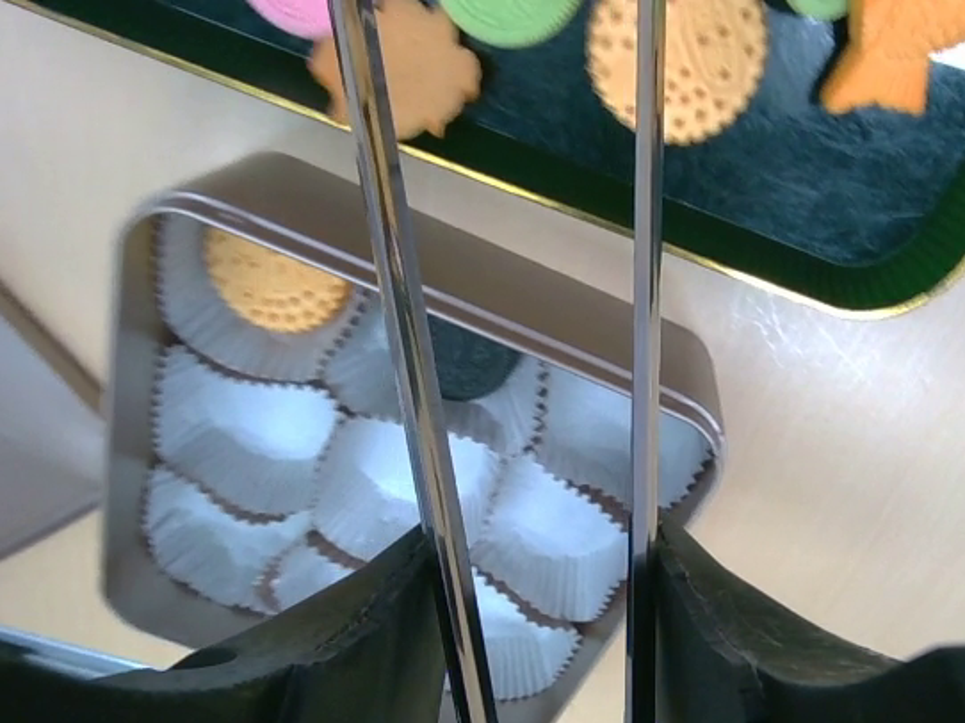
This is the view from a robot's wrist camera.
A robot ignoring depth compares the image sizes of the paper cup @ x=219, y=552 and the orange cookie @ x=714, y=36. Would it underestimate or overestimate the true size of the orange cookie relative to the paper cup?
Overestimate.
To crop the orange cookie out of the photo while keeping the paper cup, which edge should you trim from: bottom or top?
Top.
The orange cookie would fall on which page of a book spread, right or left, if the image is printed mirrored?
Left.
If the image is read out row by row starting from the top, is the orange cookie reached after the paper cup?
No.
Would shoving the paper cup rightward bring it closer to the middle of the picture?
Yes.
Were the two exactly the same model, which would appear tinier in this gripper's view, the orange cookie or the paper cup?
The paper cup.
